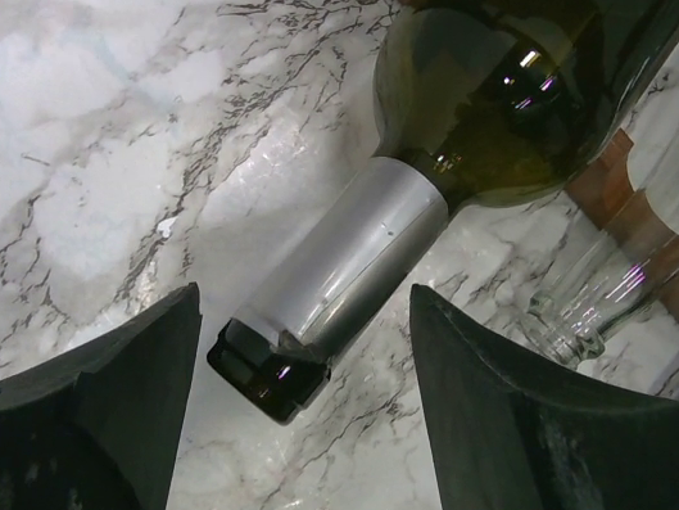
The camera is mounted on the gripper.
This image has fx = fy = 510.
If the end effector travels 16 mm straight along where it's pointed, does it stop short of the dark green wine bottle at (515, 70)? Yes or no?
Yes.

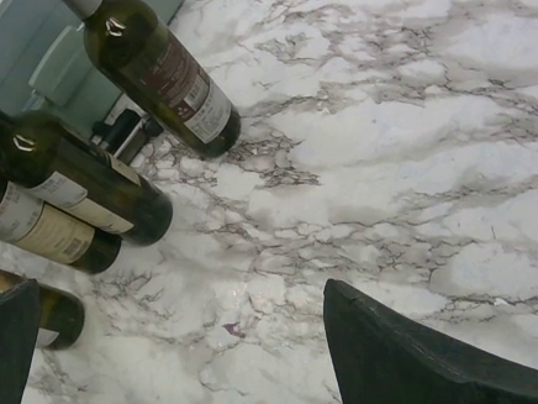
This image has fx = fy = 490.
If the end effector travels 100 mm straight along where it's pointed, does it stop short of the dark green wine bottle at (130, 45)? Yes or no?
Yes.

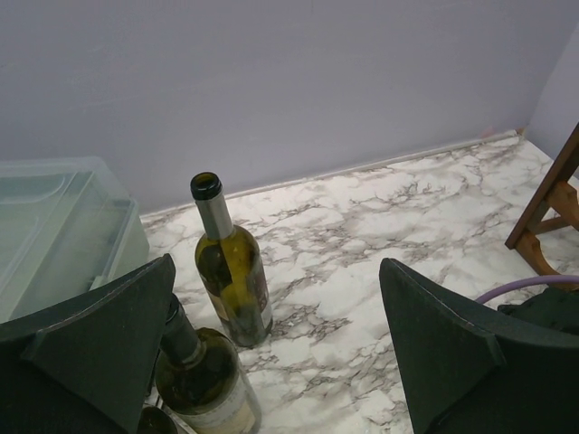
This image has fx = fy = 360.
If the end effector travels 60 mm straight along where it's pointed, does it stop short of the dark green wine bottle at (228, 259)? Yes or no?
Yes.

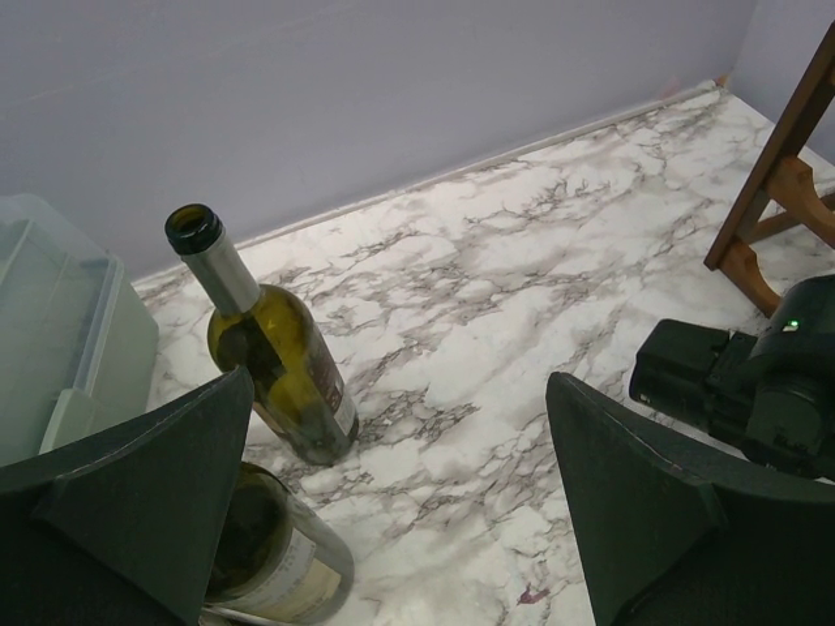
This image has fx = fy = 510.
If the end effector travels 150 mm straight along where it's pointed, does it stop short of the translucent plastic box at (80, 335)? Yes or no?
Yes.

